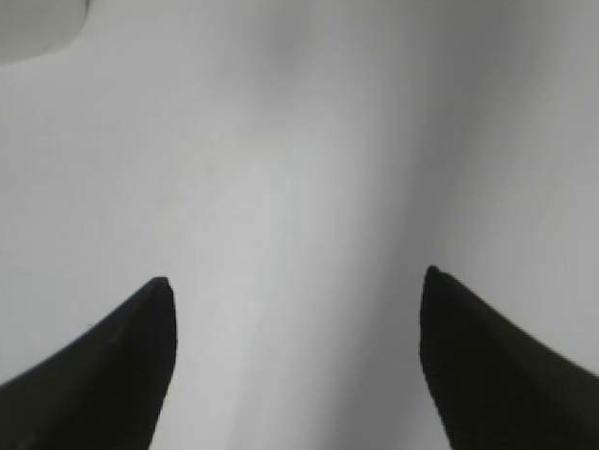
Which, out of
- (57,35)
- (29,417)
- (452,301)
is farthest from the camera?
(57,35)

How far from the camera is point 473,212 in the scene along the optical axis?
0.25 m

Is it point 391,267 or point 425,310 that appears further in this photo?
point 391,267

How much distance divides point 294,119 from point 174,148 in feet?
0.21

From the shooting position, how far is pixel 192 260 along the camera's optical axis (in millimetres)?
266

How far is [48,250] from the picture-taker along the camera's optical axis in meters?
0.27

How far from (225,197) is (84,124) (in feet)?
0.26

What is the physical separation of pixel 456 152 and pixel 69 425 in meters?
0.21

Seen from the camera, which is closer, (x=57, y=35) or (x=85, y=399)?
(x=85, y=399)

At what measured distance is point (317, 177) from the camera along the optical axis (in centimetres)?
24.6

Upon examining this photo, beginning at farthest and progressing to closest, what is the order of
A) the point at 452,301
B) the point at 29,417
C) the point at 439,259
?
1. the point at 439,259
2. the point at 452,301
3. the point at 29,417

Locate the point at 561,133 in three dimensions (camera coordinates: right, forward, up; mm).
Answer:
(131, 234, 46)

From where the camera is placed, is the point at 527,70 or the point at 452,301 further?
the point at 527,70

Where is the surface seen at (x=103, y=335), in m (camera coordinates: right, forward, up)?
(-0.037, 0.090, -0.021)

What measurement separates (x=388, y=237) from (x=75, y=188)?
0.558ft

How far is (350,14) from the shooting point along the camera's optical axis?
217mm

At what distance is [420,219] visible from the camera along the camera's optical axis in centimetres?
25.3

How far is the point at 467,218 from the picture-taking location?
0.25 metres

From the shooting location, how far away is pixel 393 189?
0.810ft

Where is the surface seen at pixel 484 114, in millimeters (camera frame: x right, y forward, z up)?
(92, 232, 55)

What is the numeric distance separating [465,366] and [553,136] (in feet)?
0.60

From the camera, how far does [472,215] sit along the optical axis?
0.25 m

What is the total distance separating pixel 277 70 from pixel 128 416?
177mm
